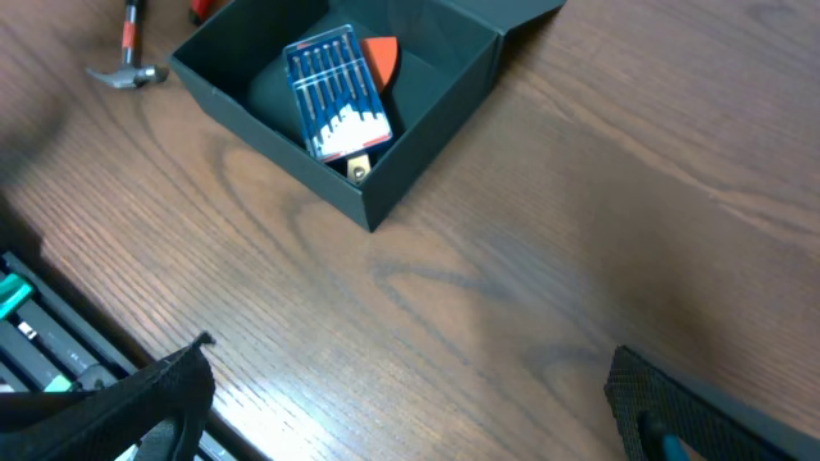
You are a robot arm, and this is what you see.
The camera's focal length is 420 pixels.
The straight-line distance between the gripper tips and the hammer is 17.2 inches.
